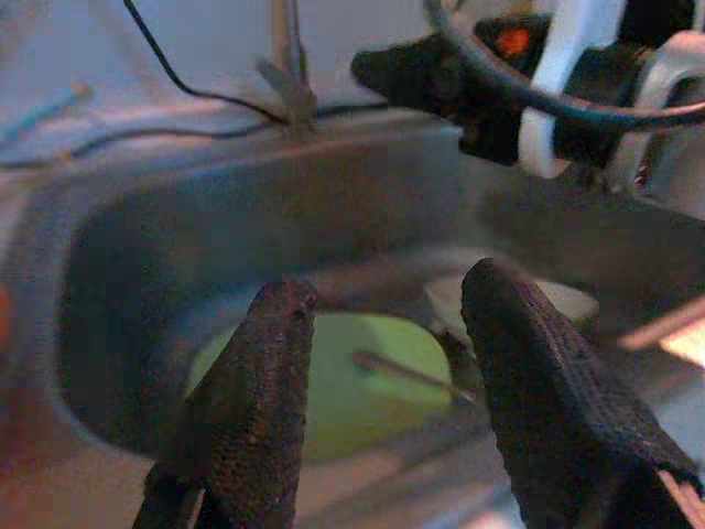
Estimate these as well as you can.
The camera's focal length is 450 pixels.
Give the depth of the metal utensil at (x=402, y=373) relative to the camera.
[1] 0.408 meters
[2] 0.838 meters
1
Depth of pixel (x=402, y=511) from the viewer?
[1] 0.185 meters
[2] 0.130 meters
[3] 0.264 meters
2
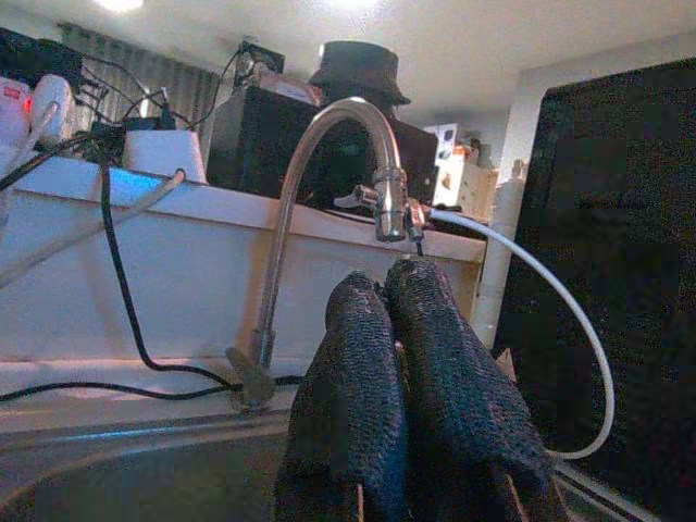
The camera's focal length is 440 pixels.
Give the depth of pixel (x=8, y=58) relative to the camera.
[1] 0.090 meters
[2] 0.043 meters
[3] 0.395 meters
[4] 0.188 meters
3
Depth of the faucet at (x=325, y=121) from the viewer?
[1] 0.692 meters
[2] 0.411 meters
2
